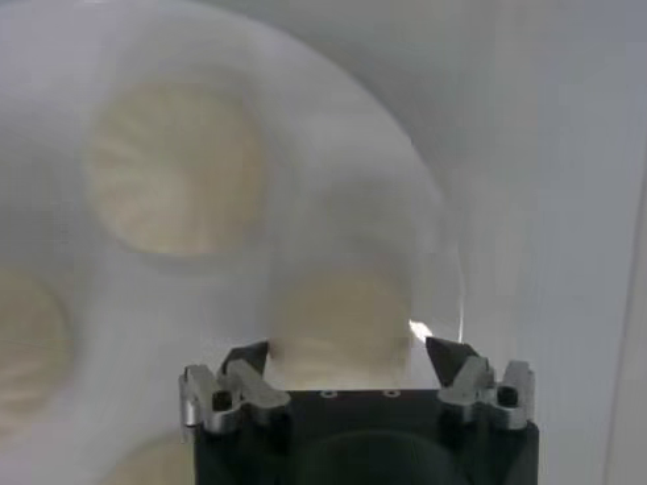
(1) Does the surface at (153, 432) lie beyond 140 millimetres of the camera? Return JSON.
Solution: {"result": true}
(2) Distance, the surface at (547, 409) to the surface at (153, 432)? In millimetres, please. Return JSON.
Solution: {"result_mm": 265}
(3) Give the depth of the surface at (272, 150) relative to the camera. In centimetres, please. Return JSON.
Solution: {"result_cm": 22.6}
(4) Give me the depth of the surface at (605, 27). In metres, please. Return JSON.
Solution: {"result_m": 0.303}
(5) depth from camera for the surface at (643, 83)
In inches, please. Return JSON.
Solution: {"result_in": 12.5}
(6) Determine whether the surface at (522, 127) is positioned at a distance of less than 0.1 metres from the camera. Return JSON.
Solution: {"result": false}
